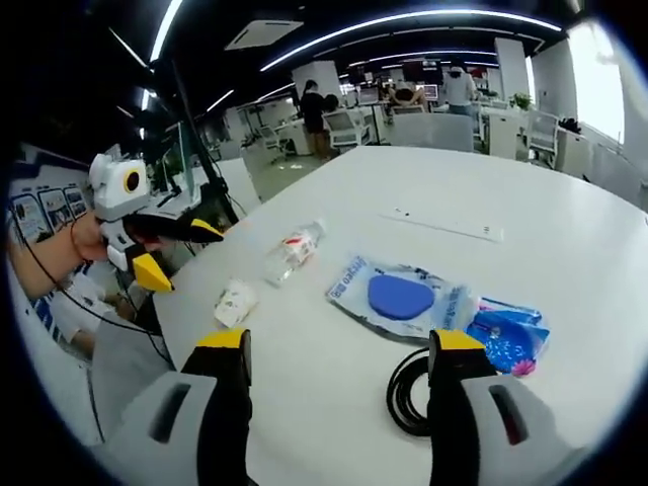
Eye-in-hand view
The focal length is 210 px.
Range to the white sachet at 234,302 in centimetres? 32.0 centimeters
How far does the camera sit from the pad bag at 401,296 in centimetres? 30.7 centimeters
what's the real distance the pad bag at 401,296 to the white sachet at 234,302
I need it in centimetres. 27.3 centimeters
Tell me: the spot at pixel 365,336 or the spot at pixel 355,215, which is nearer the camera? the spot at pixel 365,336
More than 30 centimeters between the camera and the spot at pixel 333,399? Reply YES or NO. NO
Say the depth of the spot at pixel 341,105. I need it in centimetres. 243.6 centimeters
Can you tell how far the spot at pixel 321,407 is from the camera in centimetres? 20.6 centimeters
